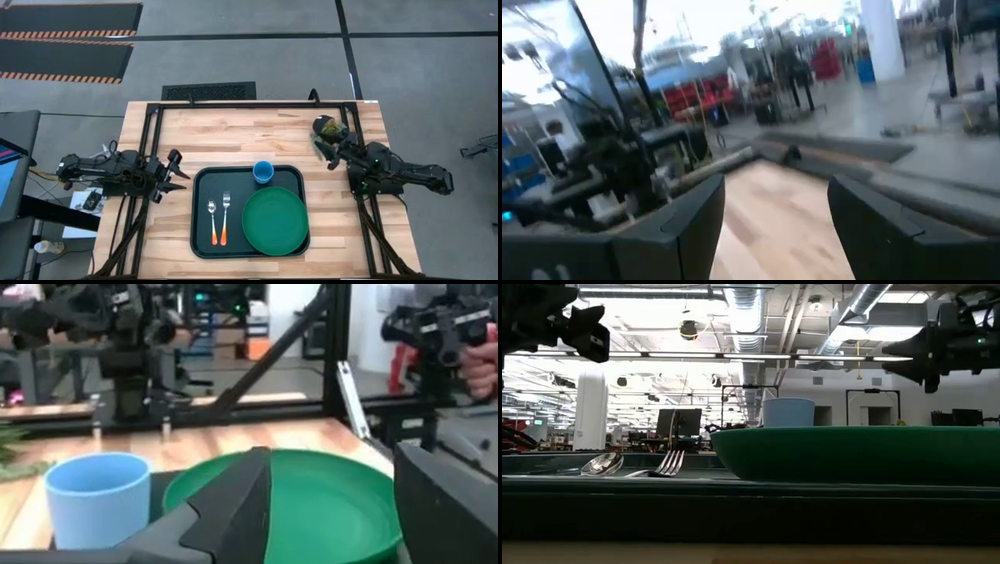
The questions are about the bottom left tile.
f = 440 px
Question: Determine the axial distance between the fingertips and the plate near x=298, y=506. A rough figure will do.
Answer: About 0.34m

